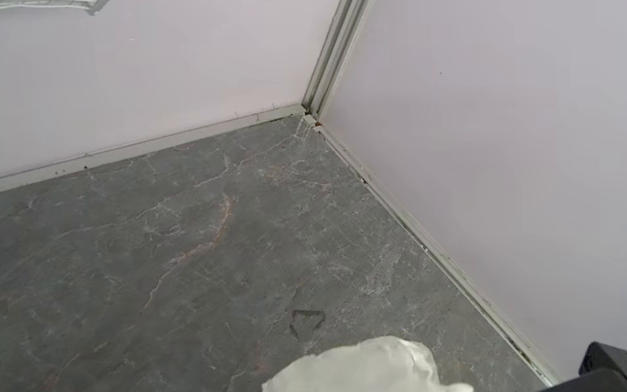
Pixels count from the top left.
Which is closer to the camera if you compare the spot at <224, 30> and the spot at <328, 175>?
=> The spot at <224, 30>.
From where this photo was taken, how far away is the spot at <296, 219>? Measure in mm.
=> 630mm.
Identify whichever of the spot at <404, 104> and the spot at <126, 45> lies farther from the camera.
=> The spot at <404, 104>.
